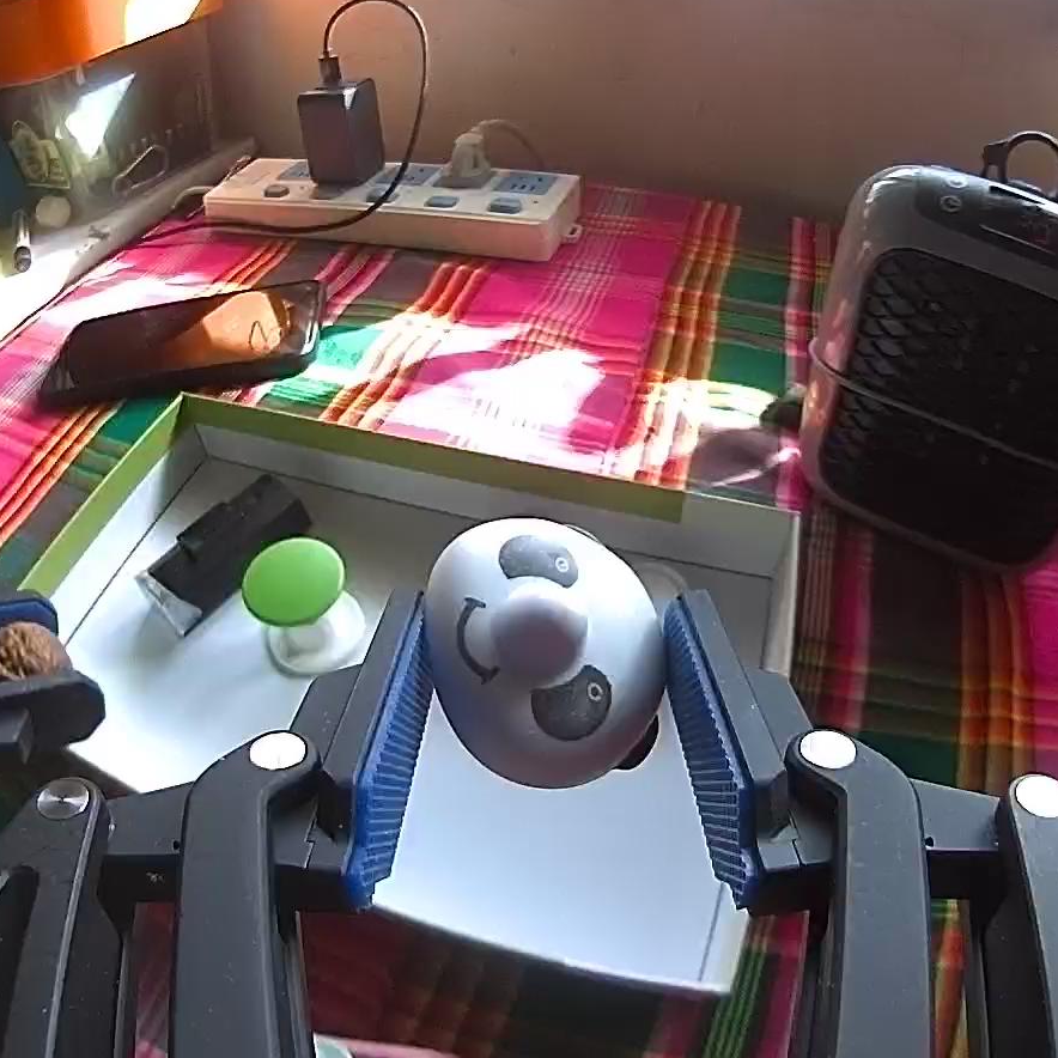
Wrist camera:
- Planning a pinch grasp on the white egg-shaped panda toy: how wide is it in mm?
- A grasp on the white egg-shaped panda toy requires a jaw opening of about 36 millimeters.
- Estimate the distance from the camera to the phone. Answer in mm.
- The distance from the camera to the phone is 349 millimeters.
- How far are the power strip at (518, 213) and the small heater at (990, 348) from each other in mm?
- The distance of the power strip at (518, 213) from the small heater at (990, 348) is about 280 millimeters.
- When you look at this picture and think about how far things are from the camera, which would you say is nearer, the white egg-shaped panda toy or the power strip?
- Out of the white egg-shaped panda toy and the power strip, closest to the camera is the white egg-shaped panda toy.
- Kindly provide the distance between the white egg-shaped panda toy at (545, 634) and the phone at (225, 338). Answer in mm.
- The Euclidean distance from the white egg-shaped panda toy at (545, 634) to the phone at (225, 338) measures 305 millimeters.
